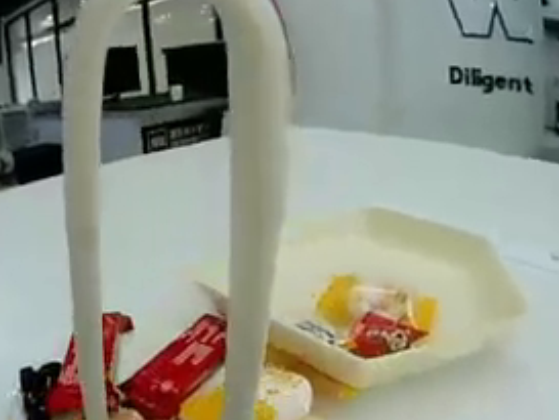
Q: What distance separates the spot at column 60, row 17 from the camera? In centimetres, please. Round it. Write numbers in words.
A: four hundred fifty-one centimetres
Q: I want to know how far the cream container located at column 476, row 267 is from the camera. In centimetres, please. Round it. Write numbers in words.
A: thirty centimetres
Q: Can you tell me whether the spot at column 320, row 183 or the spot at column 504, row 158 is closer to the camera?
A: the spot at column 320, row 183
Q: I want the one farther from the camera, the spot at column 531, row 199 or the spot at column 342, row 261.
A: the spot at column 531, row 199
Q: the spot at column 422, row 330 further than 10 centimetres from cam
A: yes
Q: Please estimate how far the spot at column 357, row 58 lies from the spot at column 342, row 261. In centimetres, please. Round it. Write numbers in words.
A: two hundred thirty-two centimetres
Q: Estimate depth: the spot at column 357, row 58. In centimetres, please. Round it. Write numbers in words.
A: two hundred forty-two centimetres
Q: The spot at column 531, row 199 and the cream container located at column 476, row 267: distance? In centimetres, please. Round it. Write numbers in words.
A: thirty-five centimetres
